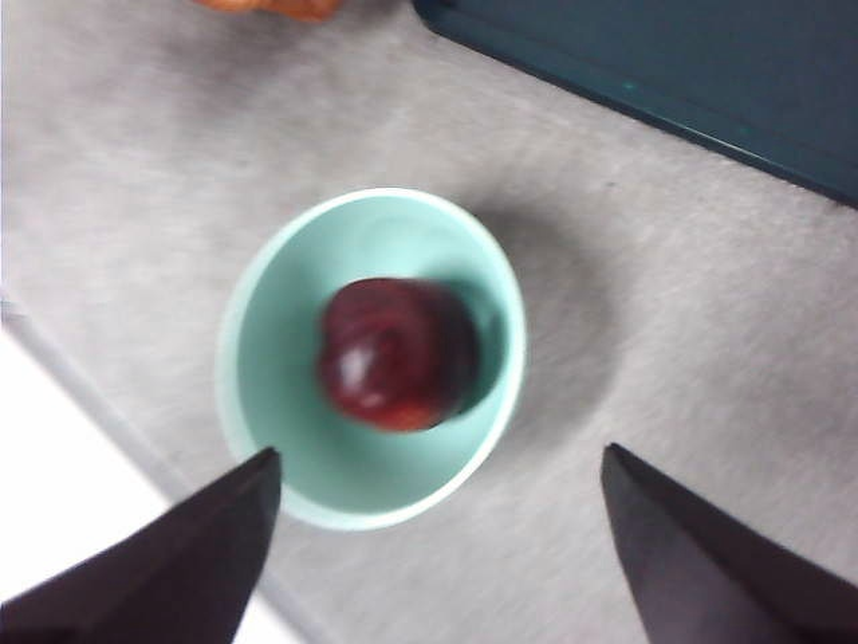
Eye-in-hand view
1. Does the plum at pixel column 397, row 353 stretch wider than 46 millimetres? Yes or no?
yes
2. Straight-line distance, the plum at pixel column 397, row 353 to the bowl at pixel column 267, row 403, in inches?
They're about 3 inches apart.
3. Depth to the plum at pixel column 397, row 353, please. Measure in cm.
Approximately 21 centimetres.
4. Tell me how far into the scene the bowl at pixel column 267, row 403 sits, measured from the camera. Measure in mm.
Roughly 256 millimetres from the viewpoint.
